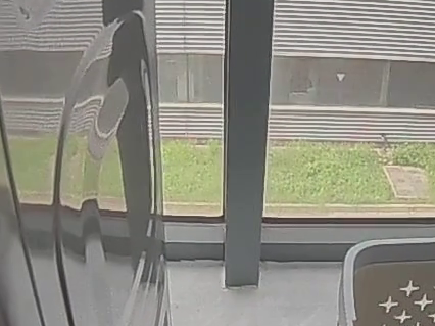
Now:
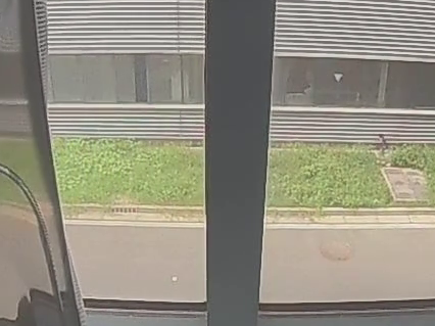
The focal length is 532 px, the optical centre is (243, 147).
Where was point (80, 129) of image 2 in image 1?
hidden
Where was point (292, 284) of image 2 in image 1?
[290, 201]
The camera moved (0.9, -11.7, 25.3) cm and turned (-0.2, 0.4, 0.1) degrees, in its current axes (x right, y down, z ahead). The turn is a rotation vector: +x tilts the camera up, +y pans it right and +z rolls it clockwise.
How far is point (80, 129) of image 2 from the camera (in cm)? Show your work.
Match in image 1: hidden, so can't triangulate
Depth by eye ≈ 71.0 cm
